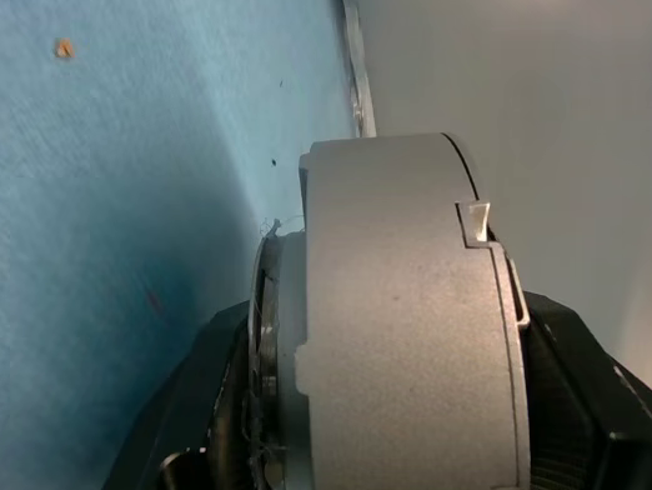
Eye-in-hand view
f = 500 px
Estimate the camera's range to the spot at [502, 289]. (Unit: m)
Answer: Around 0.071 m.
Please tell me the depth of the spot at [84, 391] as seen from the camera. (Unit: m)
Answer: The camera is 0.078 m from the spot at [84, 391].
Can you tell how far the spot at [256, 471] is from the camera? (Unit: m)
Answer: Looks like 0.075 m.
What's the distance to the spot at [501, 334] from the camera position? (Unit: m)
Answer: Maybe 0.069 m.
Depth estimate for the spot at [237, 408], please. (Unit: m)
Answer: The spot at [237, 408] sits about 0.075 m away.
